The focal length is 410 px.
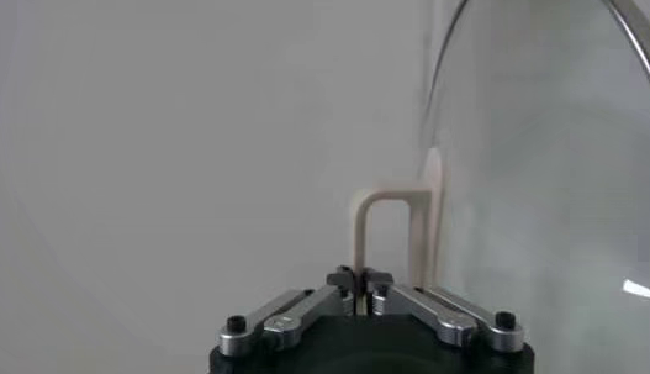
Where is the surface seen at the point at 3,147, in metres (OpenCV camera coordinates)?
(-0.488, -0.060, 0.622)

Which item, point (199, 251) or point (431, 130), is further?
point (199, 251)

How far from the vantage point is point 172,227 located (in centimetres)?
64.7

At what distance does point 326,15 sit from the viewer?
0.563 meters

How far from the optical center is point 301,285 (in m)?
0.667

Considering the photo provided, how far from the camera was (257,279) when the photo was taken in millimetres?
666

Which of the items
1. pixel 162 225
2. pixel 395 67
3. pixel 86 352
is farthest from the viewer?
pixel 86 352

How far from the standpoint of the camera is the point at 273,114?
59.9 centimetres

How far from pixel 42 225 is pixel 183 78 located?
33.2cm

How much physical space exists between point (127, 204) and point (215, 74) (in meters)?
0.246

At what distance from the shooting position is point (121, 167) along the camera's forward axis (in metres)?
0.624

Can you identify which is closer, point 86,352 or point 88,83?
point 88,83

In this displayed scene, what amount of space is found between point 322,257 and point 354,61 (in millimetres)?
306

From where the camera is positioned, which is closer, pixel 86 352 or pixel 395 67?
pixel 395 67

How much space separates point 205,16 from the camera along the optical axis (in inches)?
22.31

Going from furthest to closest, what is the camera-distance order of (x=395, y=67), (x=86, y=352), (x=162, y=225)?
(x=86, y=352), (x=162, y=225), (x=395, y=67)

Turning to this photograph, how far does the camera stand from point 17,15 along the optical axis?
57.2 cm

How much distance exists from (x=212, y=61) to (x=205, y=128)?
99mm

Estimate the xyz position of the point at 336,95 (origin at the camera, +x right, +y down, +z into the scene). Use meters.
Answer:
(0.016, -0.133, 0.590)

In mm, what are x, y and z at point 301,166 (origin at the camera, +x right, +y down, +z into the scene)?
(-35, -32, 618)

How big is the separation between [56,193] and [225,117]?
295 mm

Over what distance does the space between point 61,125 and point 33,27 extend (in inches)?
5.42

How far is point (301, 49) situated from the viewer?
22.66 inches
